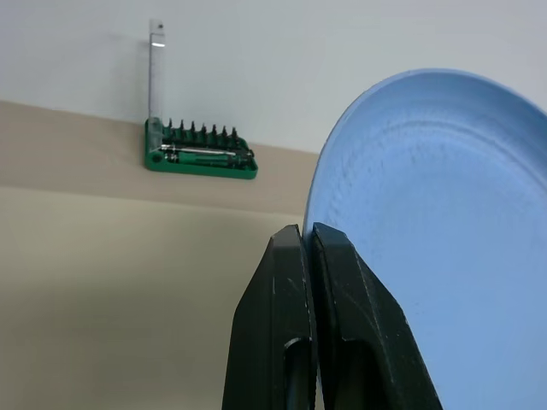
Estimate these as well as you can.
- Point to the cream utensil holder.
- This image doesn't seem to have a cream utensil holder in it.
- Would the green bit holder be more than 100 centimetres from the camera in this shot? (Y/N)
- N
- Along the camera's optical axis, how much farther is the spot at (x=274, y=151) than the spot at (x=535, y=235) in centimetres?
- With the spot at (x=535, y=235) set to zero depth, the spot at (x=274, y=151) sits at 42.3 centimetres.
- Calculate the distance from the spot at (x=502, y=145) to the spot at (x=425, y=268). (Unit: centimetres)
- The spot at (x=502, y=145) and the spot at (x=425, y=268) are 9.1 centimetres apart.
